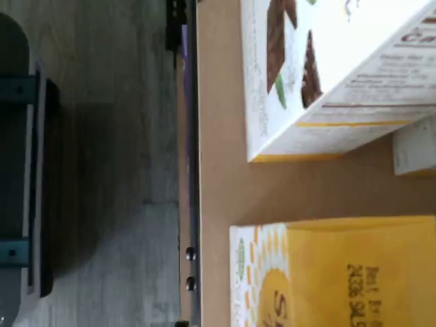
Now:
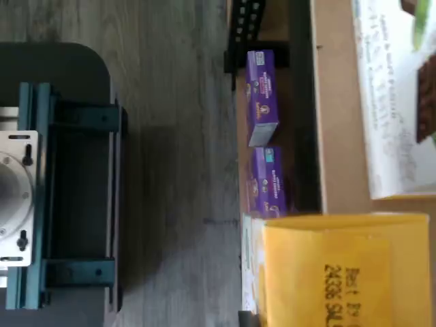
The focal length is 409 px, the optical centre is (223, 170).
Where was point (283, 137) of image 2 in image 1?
hidden
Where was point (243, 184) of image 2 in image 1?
[182, 162]
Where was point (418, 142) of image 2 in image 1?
[268, 92]
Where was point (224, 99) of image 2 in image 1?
[165, 77]
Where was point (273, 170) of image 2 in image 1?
hidden
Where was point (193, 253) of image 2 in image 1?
[131, 234]
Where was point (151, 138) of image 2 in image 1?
[87, 116]
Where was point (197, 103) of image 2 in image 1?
[137, 80]
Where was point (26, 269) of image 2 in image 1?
out of view
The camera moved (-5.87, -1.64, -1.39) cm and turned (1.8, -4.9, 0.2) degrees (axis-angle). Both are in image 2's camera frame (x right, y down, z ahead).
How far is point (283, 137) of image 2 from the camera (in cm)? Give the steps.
Match in image 1: hidden, so can't triangulate
Estimated depth: about 95.8 cm
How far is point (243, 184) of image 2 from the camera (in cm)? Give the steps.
Match in image 1: (182, 162)
Lens distortion: small
With the camera's turn undone = (182, 162) rotated by (-1.8, 4.9, -0.2) degrees = (217, 175)
Parallax in x = 217 - 243 = -26 px
Pixels from centre = 217 - 223 = -6 px
Depth = (focal length * move right - pixels from centre * move ahead) / parallax = (409 * (-5.87) - (-6) * (-1.39)) / (-26) = (-2400.83 - 8.34) / (-26) = -2409.17 / (-26) = 92.7 cm
